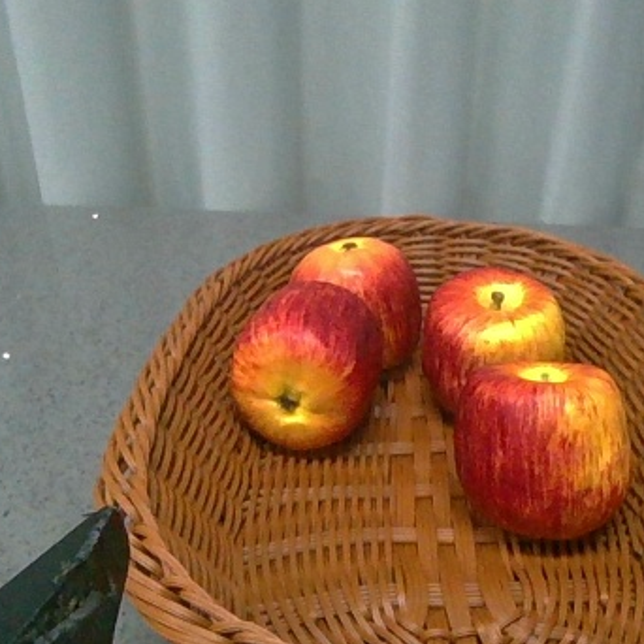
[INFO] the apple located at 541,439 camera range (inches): 10
